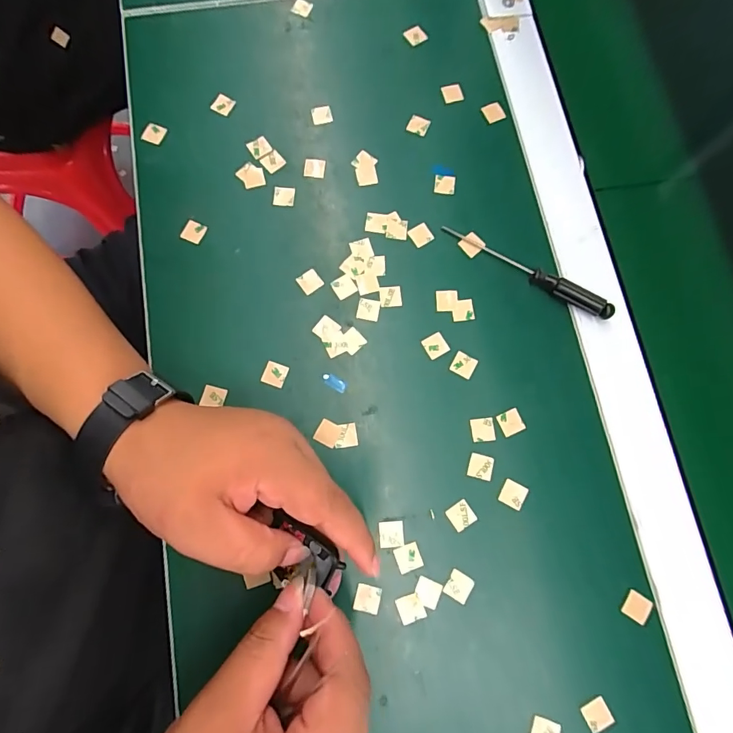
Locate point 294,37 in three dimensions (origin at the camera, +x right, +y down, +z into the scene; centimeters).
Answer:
(-6.0, -27.4, 36.3)

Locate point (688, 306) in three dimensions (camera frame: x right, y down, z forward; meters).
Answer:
(0.588, -0.110, 0.799)

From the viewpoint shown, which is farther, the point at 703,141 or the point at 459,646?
the point at 703,141

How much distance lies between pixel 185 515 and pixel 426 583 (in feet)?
0.507

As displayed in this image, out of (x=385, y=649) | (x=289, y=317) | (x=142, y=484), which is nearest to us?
(x=142, y=484)

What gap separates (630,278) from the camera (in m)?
0.845

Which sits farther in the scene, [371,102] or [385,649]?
[371,102]

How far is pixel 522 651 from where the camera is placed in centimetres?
26.8

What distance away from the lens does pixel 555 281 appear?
30.9 centimetres

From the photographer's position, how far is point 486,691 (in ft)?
0.861

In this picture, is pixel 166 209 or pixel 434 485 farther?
pixel 166 209

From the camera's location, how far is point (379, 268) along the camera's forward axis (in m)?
0.319

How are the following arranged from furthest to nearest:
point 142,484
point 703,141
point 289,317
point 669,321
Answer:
point 669,321 → point 703,141 → point 289,317 → point 142,484

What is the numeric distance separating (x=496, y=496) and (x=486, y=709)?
12.3cm

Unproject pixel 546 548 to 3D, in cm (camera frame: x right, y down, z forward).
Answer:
(11.5, 11.7, 28.1)

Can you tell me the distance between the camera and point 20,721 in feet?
0.615

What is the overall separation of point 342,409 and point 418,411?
0.171 ft

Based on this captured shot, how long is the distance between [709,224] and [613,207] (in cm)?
15.1

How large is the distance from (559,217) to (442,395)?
1.089 feet

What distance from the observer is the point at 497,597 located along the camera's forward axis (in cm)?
27.4

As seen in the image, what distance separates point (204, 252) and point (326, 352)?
0.118 m

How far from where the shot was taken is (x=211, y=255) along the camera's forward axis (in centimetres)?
31.9

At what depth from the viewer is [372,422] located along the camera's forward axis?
0.971 feet
